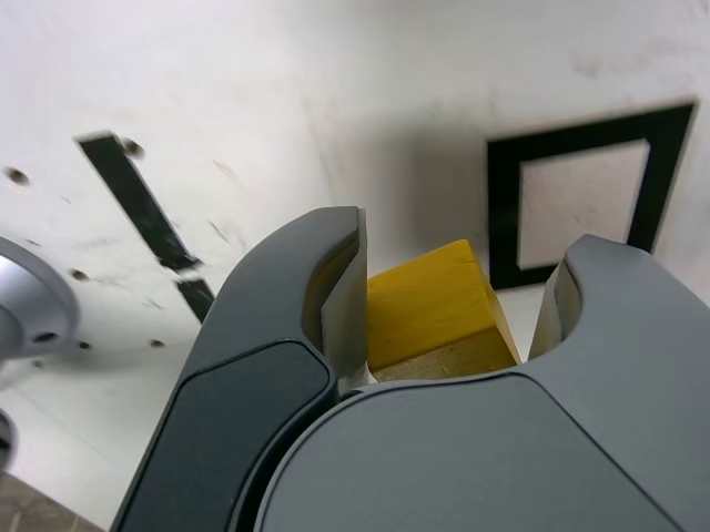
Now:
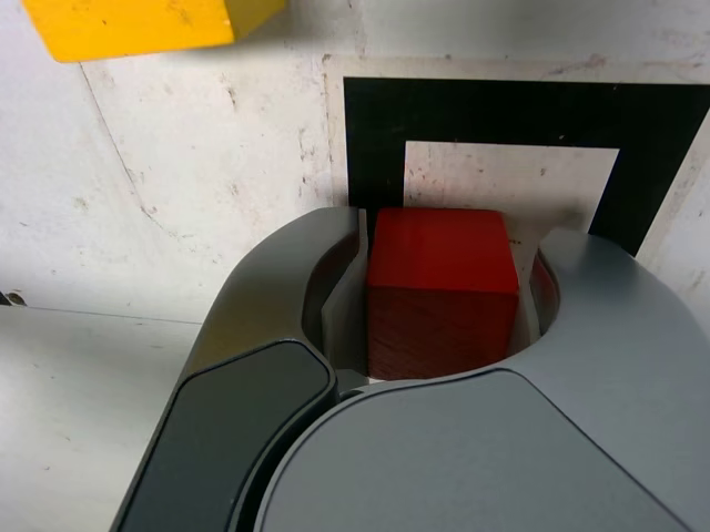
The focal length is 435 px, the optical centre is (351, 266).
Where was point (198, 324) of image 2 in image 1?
hidden
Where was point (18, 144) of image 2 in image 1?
[261, 220]
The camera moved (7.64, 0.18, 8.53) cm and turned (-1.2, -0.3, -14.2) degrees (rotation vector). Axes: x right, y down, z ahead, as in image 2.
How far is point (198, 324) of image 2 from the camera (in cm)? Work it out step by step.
In image 1: hidden, so can't triangulate
Estimated depth ~ 20.1 cm
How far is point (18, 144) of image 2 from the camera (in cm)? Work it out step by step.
In image 1: (261, 220)
Lens distortion: small
Corrected for the turn = (261, 220) rotated by (1.2, 0.3, 14.2) degrees = (278, 190)
Disparity in x = 278 - 18 = 260 px
Pixels from centre = 278 - 351 = -73 px
Depth = (focal length * move right - pixels from centre * move ahead) / disparity = (435 * 7.64 - (-73) * 8.53) / 260 = (3323.4 - (-622.69)) / 260 = 3946.09 / 260 = 15.2 cm
